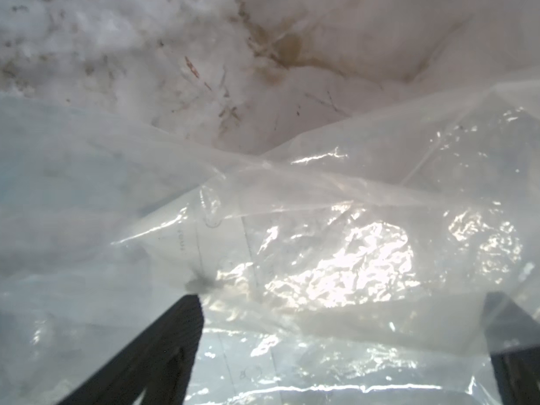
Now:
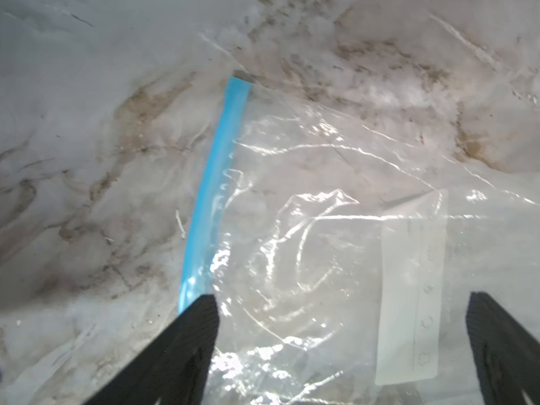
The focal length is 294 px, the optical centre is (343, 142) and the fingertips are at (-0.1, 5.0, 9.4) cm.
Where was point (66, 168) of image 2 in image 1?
out of view
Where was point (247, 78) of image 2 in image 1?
out of view
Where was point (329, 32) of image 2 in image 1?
out of view
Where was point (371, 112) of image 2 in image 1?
[97, 57]
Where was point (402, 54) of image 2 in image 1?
out of view
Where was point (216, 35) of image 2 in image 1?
out of view
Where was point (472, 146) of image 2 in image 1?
[284, 45]
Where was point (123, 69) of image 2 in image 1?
out of view
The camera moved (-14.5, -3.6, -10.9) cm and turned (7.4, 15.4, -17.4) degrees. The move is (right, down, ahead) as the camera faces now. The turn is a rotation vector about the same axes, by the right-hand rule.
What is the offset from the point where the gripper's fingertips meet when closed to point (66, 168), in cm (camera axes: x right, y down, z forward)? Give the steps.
Same point in image 1: out of view, so can't triangulate
Depth by eye ≈ 18.3 cm
Right of the camera ≈ -17.4 cm
Down from the camera ≈ 1.6 cm
From the fingertips = (right, down, depth) - fingertips = (-17.4, 1.6, 18.3) - (-0.1, 5.0, 9.4) = (-17.3, -3.4, 8.9) cm
Would closing now pinch that exact spot? no
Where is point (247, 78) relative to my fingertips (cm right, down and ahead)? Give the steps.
Same point in image 1: out of view, so can't triangulate
Depth by eye ≈ 19.7 cm
Right of the camera ≈ -6.5 cm
Down from the camera ≈ -4.0 cm
From the fingertips = (right, down, depth) - fingertips = (-6.5, -4.0, 19.7) - (-0.1, 5.0, 9.4) = (-6.4, -9.0, 10.3) cm
Would closing now pinch that exact spot? no
